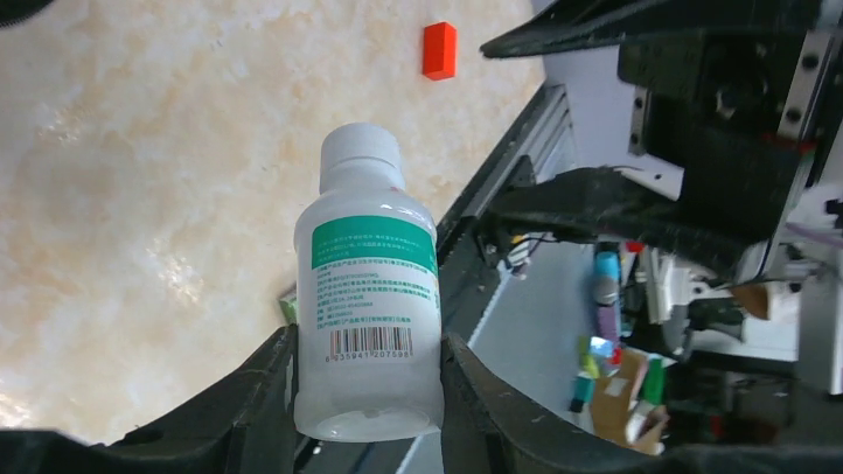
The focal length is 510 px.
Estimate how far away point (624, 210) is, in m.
0.25
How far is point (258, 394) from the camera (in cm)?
9.6
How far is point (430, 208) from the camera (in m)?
0.56
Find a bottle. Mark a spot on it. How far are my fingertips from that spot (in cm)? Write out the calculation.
Where the fingertips would meet: at (367, 346), depth ≈ 14.9 cm
Bottle: at (368, 309), depth ≈ 13.0 cm
Forward = object depth − fingertip depth = 13.0 − 14.9 = -1.9 cm
Right of the fingertips ≈ 0.0 cm
Down from the fingertips ≈ -1.2 cm
Distance = √(forward² + right² + down²) = √((-1.9)² + 0.0² + (-1.2)²) = 2.2 cm
